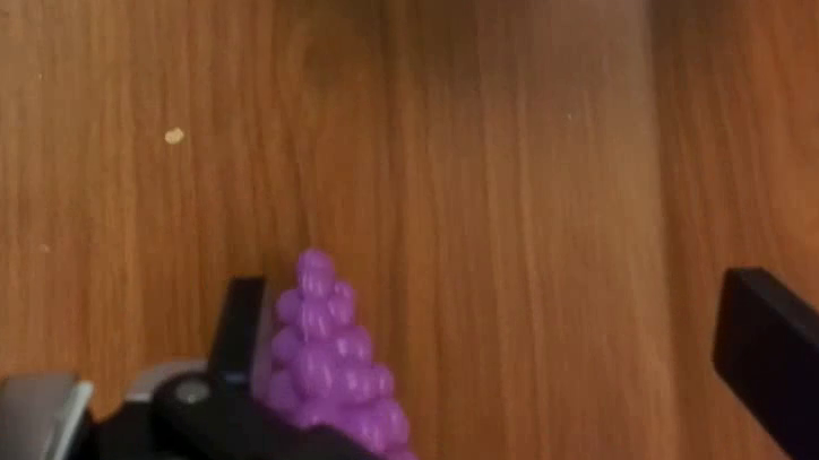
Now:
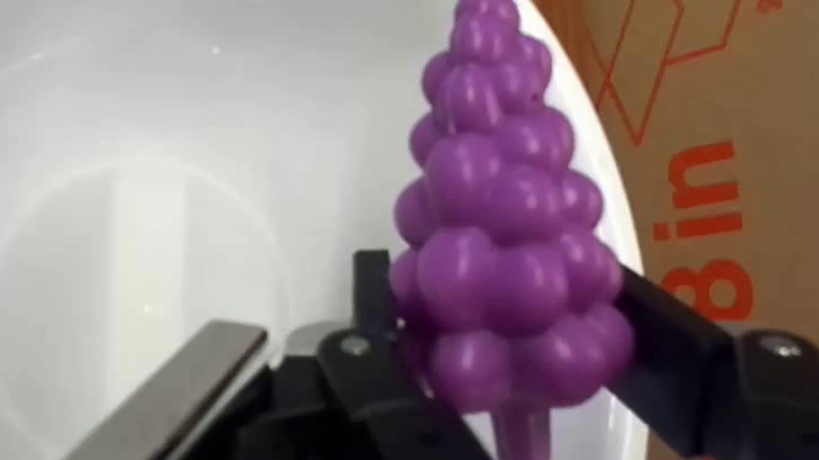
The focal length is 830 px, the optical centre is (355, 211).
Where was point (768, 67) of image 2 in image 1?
out of view
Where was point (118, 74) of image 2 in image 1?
out of view
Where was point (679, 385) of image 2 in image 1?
on the gripper
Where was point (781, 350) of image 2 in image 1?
on the gripper
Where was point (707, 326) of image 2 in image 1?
on the gripper
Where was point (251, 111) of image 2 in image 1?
out of view
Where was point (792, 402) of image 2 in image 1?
on the gripper
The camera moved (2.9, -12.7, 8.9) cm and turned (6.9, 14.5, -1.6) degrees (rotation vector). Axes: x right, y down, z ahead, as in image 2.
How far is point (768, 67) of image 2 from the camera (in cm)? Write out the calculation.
Same point in image 1: out of view, so can't triangulate
Depth by eye ≈ 28.6 cm
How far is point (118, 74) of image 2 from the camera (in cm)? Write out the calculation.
Same point in image 1: out of view, so can't triangulate
Depth by eye ≈ 22.6 cm
